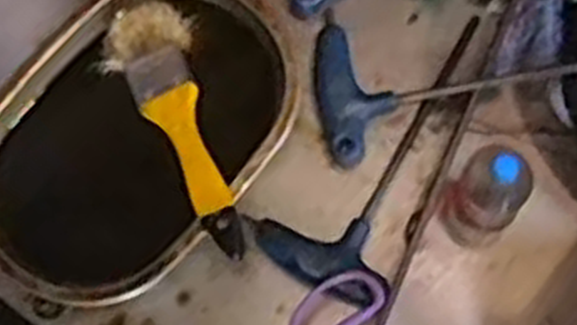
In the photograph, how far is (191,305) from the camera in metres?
0.615

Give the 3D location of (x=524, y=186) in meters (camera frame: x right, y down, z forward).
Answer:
(0.281, 0.029, 1.203)

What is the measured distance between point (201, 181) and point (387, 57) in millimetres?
143

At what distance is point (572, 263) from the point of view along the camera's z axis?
4.673 ft

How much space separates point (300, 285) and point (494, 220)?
2.247 feet

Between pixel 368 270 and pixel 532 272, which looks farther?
pixel 532 272

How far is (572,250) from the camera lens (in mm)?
1431

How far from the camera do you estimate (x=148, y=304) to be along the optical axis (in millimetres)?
616

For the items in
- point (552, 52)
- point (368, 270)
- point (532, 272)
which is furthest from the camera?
point (532, 272)

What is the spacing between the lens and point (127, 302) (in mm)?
616

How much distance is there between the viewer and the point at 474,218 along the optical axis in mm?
1261

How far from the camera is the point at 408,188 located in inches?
24.33

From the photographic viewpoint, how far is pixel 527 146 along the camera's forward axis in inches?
58.14

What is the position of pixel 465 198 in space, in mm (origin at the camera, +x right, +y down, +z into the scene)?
(220, 44, 1253)

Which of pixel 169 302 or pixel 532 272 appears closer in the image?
pixel 169 302

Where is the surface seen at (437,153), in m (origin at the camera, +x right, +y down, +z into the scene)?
(0.092, -0.006, 0.624)

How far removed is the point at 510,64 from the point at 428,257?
1.142ft

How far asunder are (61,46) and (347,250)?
21.6 cm

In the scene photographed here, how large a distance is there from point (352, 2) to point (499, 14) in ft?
0.305

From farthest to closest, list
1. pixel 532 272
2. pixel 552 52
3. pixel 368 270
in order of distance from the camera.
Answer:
pixel 532 272, pixel 552 52, pixel 368 270

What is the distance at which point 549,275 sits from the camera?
142.8 centimetres

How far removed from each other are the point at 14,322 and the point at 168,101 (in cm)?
16.2

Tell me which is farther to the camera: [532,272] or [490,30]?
[532,272]
